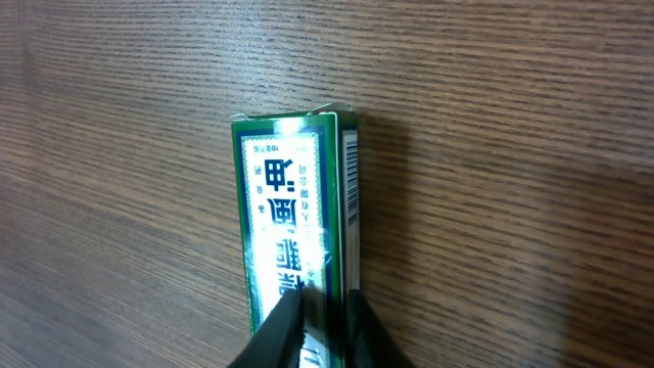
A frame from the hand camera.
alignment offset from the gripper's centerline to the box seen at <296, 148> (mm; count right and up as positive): (-7, 44)
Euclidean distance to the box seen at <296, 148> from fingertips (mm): 45
